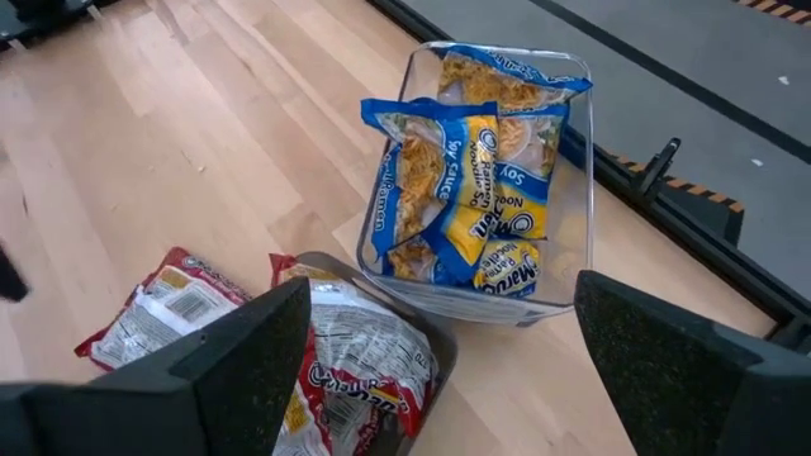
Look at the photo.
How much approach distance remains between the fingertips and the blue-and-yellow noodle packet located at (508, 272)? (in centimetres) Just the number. 18.6
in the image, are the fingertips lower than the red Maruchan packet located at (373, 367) no
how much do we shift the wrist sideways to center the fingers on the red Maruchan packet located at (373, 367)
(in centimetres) left: 3.0
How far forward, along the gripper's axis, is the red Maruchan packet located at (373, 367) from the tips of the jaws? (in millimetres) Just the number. 112
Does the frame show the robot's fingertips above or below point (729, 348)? above
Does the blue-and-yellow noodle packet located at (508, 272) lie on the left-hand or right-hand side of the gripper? right
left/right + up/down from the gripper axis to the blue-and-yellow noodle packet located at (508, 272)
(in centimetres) right: 6.8, down: 8.7
